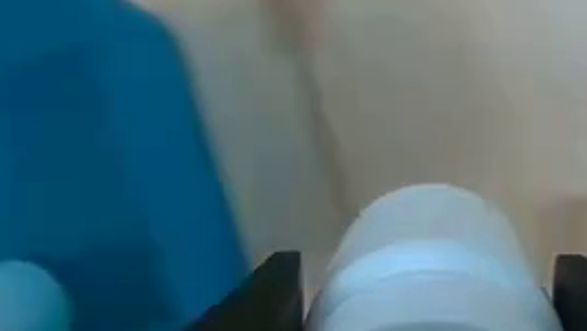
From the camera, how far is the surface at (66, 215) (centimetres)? It's roughly 26.1 cm from the lens.
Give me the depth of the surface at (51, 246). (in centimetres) Roughly 26.4 cm from the viewpoint.
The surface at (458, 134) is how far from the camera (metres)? The depth is 0.223 m.
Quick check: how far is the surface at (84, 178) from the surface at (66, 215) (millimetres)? It's about 15 mm.
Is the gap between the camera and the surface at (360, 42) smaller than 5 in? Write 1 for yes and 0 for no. 0
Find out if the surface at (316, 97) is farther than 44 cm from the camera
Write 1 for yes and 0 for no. 0
